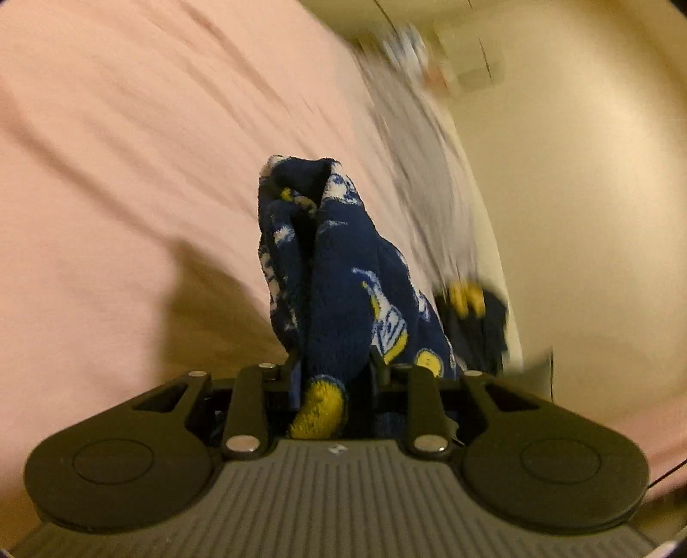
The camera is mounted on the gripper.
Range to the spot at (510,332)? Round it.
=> 143 cm.
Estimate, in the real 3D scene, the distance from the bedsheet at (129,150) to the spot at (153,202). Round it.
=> Estimated: 6 cm.
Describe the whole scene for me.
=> A gripper with dark jaws is holding up a bunched piece of navy fabric with white and yellow patterns. Behind it is a wide pink cloth surface that looks like a bed, with a pale wall on the right. Some other blurry items, including something dark with yellow on it, lie further back.
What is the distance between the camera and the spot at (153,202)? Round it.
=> 28 cm from the camera.
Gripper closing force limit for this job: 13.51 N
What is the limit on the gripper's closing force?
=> 13.51 N
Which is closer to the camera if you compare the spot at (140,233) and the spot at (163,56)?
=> The spot at (140,233), by the look of it.
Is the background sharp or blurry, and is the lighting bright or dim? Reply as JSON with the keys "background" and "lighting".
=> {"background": "blurry", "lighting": "dim"}
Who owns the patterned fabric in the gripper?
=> The photo can't show who owns it.
